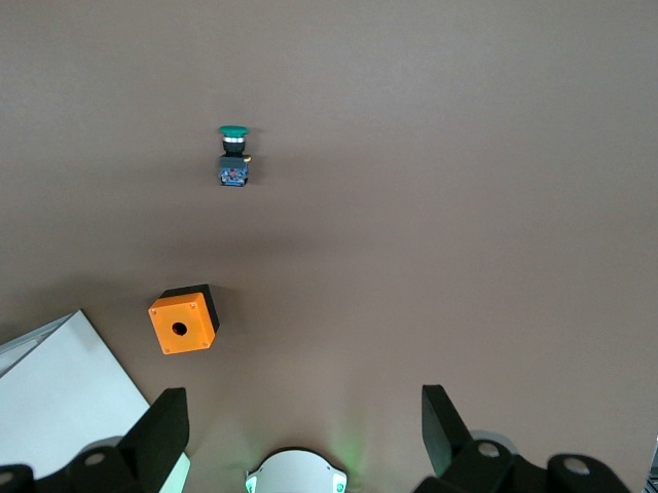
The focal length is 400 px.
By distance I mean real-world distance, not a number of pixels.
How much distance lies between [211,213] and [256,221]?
0.220 feet

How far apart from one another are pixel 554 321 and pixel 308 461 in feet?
1.607

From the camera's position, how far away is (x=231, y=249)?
23.81 inches

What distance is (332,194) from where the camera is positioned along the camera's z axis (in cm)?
57.9

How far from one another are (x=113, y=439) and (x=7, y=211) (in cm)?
37.1

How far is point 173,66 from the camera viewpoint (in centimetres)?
52.0

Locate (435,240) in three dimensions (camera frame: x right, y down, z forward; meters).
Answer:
(0.158, -0.011, 0.604)

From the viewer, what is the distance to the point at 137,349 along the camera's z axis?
0.661 metres

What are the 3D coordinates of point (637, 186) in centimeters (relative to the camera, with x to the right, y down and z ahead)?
(45.1, -9.1, 58.0)

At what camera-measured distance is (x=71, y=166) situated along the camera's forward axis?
1.842 ft

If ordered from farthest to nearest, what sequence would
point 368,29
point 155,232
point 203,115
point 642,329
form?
1. point 642,329
2. point 155,232
3. point 203,115
4. point 368,29

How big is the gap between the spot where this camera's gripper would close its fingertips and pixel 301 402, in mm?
580

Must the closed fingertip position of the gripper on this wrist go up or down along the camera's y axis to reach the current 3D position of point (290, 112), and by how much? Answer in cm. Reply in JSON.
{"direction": "up", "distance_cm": 24.5}

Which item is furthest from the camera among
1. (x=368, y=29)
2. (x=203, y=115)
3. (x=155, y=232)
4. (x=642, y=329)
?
(x=642, y=329)

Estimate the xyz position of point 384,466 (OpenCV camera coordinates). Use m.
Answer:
(0.100, 0.418, 0.754)

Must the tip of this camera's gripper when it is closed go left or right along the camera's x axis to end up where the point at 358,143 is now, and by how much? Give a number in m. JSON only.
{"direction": "right", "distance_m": 0.048}

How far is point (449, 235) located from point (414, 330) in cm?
16.8

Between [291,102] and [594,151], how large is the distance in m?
0.435

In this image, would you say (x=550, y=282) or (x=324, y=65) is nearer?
(x=324, y=65)

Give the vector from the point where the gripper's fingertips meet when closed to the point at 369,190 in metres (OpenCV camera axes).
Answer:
(0.066, -0.143, 0.414)

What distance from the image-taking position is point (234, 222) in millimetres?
591

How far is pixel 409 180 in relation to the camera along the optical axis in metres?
0.574

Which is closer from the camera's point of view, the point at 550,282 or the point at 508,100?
the point at 508,100

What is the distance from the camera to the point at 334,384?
0.690m

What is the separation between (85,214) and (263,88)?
32.3cm

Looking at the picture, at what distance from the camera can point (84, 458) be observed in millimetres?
102

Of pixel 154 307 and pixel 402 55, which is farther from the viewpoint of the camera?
pixel 154 307
